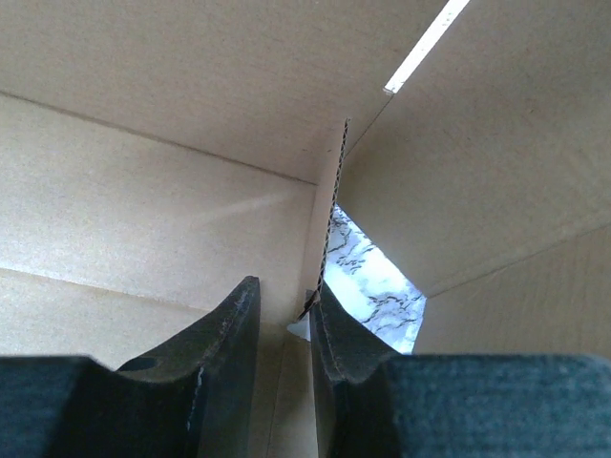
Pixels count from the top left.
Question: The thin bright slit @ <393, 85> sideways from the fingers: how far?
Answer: 33 millimetres right

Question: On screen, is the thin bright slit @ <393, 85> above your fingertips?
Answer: yes

